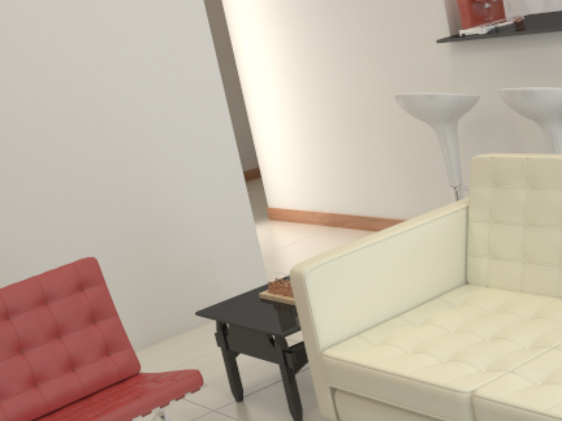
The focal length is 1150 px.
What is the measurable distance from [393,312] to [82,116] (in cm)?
228

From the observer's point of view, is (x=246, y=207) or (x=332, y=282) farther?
(x=246, y=207)

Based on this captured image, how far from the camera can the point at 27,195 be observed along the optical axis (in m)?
5.69

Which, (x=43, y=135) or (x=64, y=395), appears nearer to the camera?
(x=64, y=395)

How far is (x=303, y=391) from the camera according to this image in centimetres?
495

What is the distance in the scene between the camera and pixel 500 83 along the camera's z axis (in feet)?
20.2

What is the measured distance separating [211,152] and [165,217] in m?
0.44

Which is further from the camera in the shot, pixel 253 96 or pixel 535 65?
pixel 253 96

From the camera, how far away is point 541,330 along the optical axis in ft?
12.3

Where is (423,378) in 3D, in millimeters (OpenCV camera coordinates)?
(446, 528, 3582)

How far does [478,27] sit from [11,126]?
246 cm

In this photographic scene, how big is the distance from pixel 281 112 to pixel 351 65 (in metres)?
0.96

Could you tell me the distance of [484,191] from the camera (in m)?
4.33

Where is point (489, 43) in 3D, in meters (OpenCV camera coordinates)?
(1.12, -0.90, 6.14)

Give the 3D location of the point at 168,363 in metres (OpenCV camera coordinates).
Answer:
(-0.56, 0.76, 5.75)

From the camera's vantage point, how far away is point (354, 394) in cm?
398

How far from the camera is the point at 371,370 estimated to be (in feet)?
12.4

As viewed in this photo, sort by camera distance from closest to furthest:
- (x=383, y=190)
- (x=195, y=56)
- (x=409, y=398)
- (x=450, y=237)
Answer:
(x=409, y=398) → (x=450, y=237) → (x=195, y=56) → (x=383, y=190)

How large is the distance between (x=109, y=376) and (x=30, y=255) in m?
1.37

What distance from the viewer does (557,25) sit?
18.7 feet

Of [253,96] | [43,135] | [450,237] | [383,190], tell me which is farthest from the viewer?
[253,96]

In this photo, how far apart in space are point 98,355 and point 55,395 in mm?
241

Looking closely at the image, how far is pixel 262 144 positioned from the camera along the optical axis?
329 inches
